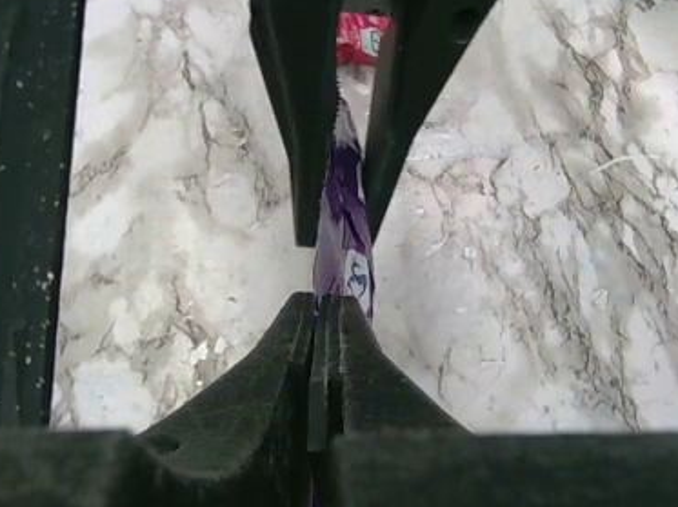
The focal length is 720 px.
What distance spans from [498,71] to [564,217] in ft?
0.328

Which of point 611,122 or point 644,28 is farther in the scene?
point 644,28

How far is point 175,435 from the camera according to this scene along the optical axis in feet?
0.258

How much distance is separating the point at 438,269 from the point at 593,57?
167 mm

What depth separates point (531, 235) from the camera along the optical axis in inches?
14.63

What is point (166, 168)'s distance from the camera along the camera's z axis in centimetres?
40.5

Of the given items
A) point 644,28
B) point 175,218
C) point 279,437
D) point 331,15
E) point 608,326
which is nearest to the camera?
point 279,437

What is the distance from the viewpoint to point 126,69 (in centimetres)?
43.6

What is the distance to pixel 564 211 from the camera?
14.79 inches

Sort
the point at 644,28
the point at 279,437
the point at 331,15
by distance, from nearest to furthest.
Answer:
the point at 279,437
the point at 331,15
the point at 644,28

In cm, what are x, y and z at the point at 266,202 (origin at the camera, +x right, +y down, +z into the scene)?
(-3.9, -2.8, 39.0)

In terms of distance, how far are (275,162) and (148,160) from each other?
2.88 inches

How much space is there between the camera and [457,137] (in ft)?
1.309

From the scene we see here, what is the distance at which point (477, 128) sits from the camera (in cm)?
40.1

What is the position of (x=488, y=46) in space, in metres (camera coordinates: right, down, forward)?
(0.090, -0.125, 0.424)

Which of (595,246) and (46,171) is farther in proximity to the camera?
(46,171)

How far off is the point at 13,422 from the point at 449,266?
0.747 ft

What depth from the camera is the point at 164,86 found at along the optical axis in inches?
16.89

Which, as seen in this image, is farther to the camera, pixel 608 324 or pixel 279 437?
pixel 608 324

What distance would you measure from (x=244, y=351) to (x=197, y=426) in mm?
278

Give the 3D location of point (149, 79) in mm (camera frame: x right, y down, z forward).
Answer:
(-115, -106, 432)

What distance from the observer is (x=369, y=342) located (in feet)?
0.371

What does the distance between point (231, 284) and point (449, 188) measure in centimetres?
12.7
